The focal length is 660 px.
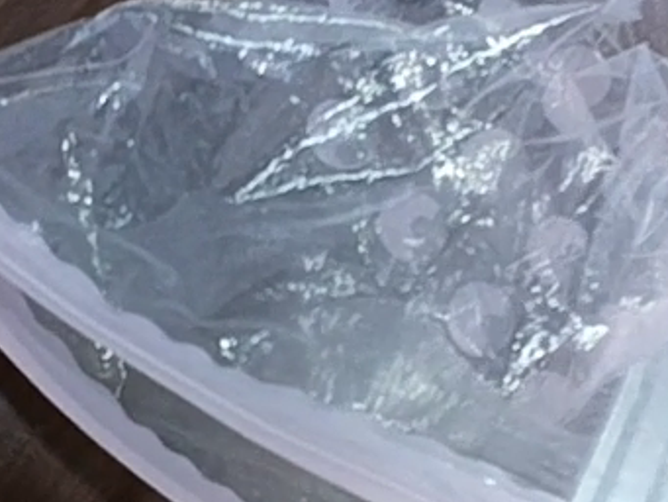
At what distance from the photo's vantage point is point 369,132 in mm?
208

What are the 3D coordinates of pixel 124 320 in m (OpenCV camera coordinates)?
(-0.036, 0.011, 0.109)

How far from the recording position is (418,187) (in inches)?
8.25

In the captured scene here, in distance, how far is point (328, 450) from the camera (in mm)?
97

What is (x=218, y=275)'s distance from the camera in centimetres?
17.8

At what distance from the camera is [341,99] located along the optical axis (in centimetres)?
20.6

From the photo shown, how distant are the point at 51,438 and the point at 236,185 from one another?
8.9 cm

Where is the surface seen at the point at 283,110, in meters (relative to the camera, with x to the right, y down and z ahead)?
(-0.016, -0.043, 0.201)

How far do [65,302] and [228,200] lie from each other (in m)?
0.085

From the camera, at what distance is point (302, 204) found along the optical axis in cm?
19.7

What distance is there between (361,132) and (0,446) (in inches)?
5.61

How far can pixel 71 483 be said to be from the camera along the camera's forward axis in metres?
0.164

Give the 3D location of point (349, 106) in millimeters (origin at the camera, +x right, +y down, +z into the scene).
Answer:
(5, -46, 207)

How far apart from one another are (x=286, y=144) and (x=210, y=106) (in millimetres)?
26

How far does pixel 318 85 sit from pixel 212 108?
0.035 metres

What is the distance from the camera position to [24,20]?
0.191 m

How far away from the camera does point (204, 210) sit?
0.184 meters

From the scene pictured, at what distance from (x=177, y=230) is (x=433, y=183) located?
0.084 meters
